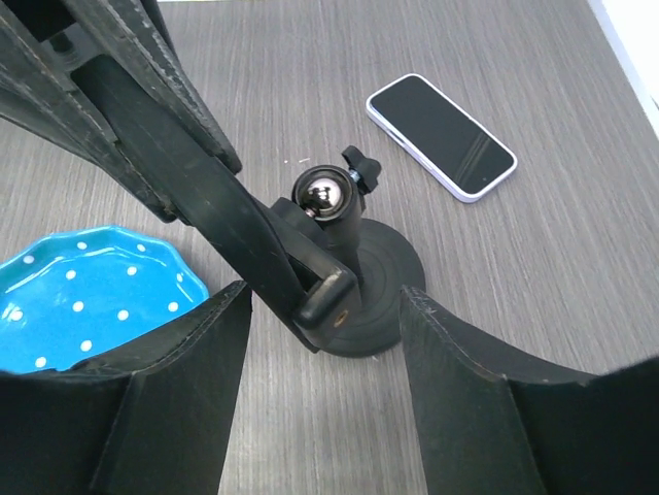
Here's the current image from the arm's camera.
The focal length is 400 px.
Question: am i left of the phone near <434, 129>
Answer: Yep.

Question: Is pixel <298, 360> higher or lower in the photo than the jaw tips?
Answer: Lower.

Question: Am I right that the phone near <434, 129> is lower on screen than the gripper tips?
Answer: Nope.

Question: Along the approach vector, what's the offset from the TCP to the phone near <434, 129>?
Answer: 26.0 centimeters.

